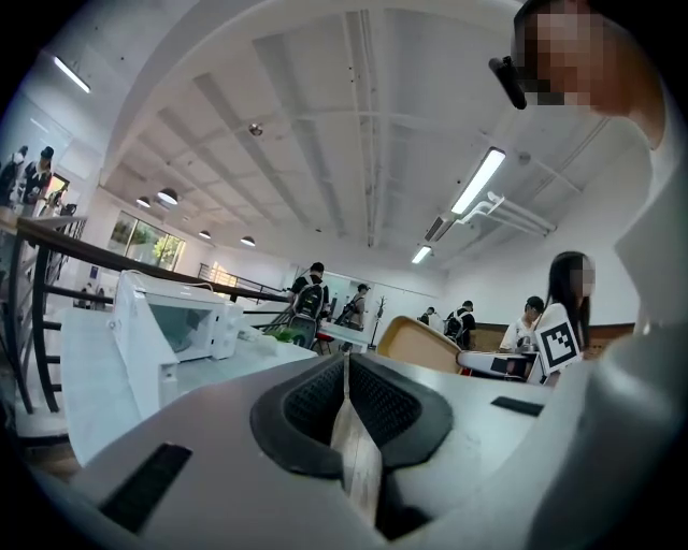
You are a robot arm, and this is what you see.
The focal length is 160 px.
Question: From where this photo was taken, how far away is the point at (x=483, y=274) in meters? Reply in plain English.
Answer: Looking through the camera, the point at (x=483, y=274) is about 3.43 metres away.

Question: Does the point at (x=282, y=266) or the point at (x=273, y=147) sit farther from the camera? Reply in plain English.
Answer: As for the point at (x=282, y=266) and the point at (x=273, y=147), the farther away is the point at (x=282, y=266).

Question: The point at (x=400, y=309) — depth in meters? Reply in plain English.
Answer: In camera coordinates, the point at (x=400, y=309) has a depth of 5.11 metres.

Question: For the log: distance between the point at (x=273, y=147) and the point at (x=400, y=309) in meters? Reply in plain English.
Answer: Taking depth into account, the point at (x=273, y=147) and the point at (x=400, y=309) are 5.59 metres apart.

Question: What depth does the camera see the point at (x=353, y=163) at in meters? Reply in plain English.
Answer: The camera is separated from the point at (x=353, y=163) by 2.73 metres.

